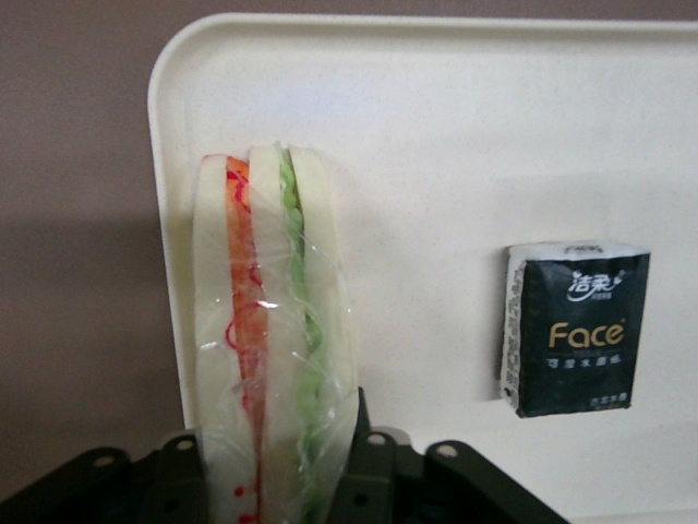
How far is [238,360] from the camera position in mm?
126

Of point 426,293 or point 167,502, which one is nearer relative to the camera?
point 167,502

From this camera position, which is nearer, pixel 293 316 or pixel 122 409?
pixel 293 316

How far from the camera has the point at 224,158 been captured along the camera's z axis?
0.537ft

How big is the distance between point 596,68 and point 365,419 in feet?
0.560

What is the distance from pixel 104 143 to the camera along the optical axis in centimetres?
17.0

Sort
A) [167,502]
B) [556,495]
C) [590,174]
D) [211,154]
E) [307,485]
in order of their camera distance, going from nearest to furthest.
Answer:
[167,502], [307,485], [211,154], [590,174], [556,495]

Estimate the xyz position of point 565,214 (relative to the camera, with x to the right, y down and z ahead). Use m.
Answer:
(0.097, -0.024, 0.191)

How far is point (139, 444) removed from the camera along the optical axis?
0.661 ft

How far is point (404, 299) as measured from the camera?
0.194 metres

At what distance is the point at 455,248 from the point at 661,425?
0.501ft

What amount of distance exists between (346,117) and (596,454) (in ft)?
0.704

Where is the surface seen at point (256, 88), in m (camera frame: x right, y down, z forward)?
(-0.038, -0.071, 0.168)

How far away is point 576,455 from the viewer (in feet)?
0.732

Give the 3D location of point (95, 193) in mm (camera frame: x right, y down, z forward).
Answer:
(-106, -31, 174)

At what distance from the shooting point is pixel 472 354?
20.4cm

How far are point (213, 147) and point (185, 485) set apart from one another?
0.127 meters

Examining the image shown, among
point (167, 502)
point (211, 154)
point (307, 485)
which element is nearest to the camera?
point (167, 502)

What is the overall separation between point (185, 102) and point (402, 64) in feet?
0.289

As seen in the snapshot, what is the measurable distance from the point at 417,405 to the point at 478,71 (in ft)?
0.504

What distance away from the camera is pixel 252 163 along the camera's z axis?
16.2 centimetres

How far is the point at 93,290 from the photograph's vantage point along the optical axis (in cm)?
18.3

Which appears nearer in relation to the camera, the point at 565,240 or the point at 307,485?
the point at 307,485
